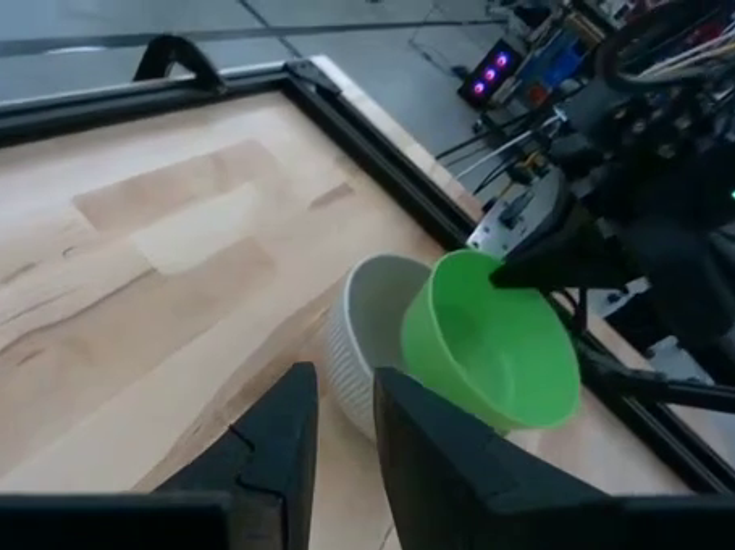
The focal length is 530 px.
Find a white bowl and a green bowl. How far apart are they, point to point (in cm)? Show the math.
White bowl: at (385, 281), depth ≈ 38.4 cm
Green bowl: at (490, 355), depth ≈ 36.9 cm
Difference across the image ≈ 8.9 cm
Depth difference = 38.4 − 36.9 = 1.5 cm
Total distance = √(difference across the image² + depth difference²) = √(8.9² + 1.5²) = 9.0 cm
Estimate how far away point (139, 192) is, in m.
0.40
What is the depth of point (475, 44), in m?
4.96
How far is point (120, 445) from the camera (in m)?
0.28
